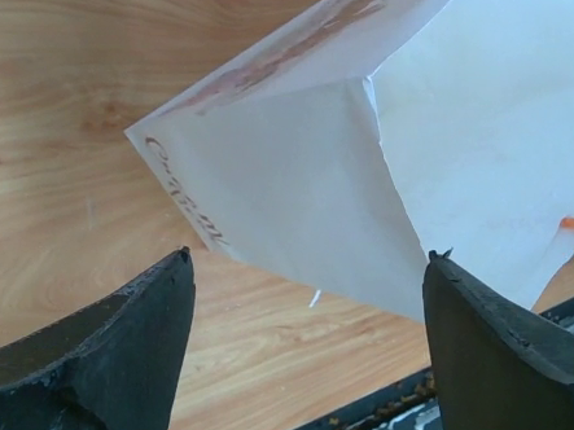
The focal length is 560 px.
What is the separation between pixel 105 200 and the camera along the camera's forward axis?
39.0 cm

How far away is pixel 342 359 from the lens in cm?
49.6

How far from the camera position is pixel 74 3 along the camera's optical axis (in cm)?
37.2

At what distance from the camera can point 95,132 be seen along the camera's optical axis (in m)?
0.384

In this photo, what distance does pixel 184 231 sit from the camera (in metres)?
0.419

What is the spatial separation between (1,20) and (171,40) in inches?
4.27

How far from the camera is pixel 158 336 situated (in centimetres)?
11.4

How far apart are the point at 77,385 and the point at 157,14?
0.369m

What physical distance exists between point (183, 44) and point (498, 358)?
369 millimetres

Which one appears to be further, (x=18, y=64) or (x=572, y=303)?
(x=572, y=303)

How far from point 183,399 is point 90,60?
0.253m

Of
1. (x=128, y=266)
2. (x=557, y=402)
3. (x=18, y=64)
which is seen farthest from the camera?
(x=128, y=266)

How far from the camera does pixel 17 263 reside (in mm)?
367

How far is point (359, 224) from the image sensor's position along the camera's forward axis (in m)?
0.202

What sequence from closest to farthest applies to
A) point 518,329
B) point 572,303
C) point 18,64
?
1. point 518,329
2. point 18,64
3. point 572,303

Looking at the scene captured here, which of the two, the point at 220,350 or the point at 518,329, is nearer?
the point at 518,329

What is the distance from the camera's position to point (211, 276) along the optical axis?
16.99 inches

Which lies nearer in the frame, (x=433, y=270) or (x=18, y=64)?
(x=433, y=270)

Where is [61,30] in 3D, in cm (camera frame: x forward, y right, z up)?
(36.9, -14.8, 12.2)

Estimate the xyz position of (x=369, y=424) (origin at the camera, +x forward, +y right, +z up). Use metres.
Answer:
(0.524, 0.078, -0.194)

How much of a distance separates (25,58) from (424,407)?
1.503 ft

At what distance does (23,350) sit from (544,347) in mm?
78

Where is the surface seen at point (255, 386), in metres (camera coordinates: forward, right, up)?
(0.456, -0.025, -0.137)
